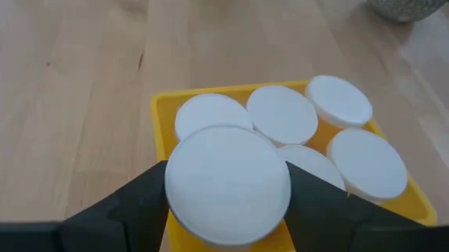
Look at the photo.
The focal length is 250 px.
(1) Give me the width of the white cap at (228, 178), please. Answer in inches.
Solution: 1.6 in
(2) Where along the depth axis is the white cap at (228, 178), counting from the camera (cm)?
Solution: 8.4 cm
